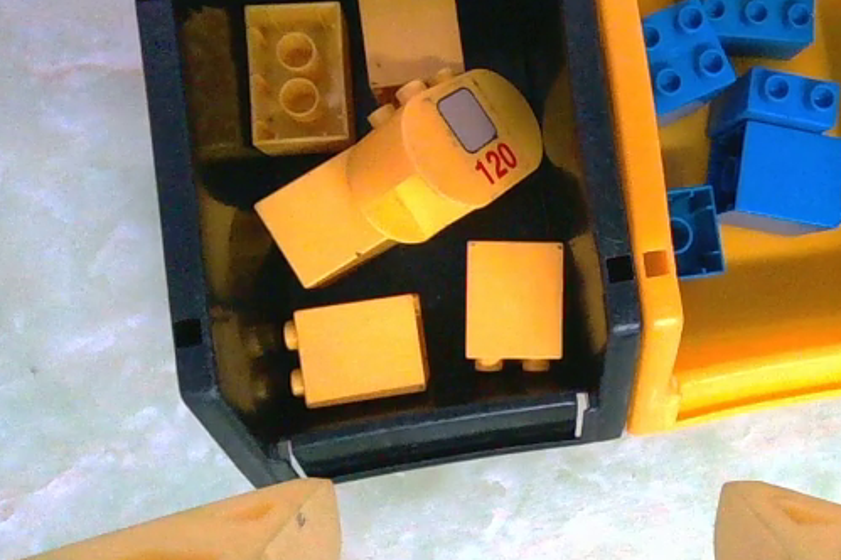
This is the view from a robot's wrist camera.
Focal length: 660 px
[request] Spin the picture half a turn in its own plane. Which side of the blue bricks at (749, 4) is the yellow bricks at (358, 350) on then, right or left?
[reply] Right.
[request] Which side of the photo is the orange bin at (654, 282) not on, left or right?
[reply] Left.
